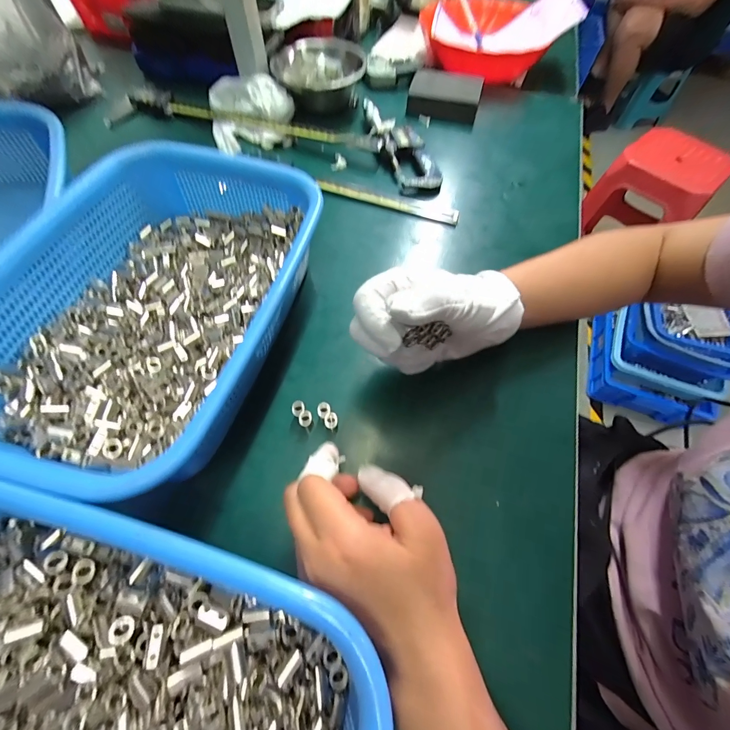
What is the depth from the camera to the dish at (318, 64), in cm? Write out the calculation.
Edges: (270, 64), (366, 64)
Actual size across the line of sight ≈ 13.2 cm
Size in pixels = 366 - 270 = 96 px
Focal length ≈ 340 px
Depth = focal length × actual size / size in pixels = 340 × 13.2 / 96 = 46.8 cm
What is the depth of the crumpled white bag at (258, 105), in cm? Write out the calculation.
Edges: (210, 107), (294, 107)
Actual size across the line of sight ≈ 11.3 cm
Size in pixels = 294 - 210 = 84 px
Depth = focal length × actual size / size in pixels = 340 × 11.3 / 84 = 45.7 cm
